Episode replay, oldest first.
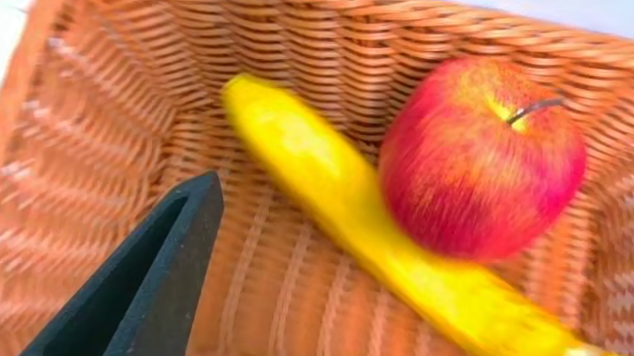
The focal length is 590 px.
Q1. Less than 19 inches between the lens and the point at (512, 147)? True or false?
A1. true

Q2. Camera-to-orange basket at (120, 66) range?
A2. 11.0 inches

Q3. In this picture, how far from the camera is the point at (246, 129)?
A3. 10.4 inches

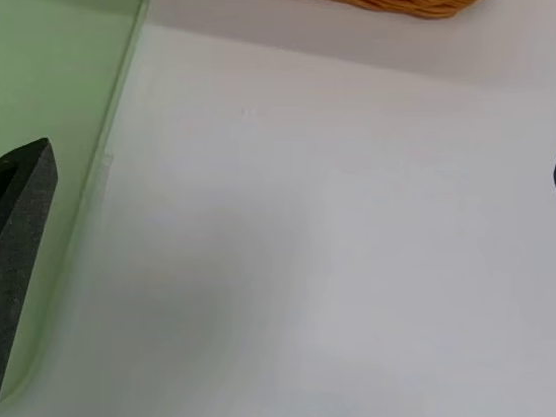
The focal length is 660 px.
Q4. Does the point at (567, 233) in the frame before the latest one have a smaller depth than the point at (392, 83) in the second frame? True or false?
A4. true

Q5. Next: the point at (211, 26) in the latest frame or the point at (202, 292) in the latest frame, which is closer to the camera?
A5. the point at (202, 292) in the latest frame

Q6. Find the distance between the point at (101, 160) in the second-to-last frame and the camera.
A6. 11.0 inches

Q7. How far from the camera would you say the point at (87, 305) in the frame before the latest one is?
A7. 3.4 inches

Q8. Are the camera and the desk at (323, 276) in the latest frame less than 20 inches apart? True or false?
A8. true

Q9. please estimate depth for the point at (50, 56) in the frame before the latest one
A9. 9.7 inches

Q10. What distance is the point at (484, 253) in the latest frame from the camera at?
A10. 13.3 inches

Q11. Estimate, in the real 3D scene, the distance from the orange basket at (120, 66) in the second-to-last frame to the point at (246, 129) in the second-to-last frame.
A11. 2.6 inches

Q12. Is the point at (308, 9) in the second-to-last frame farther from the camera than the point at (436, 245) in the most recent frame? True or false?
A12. false

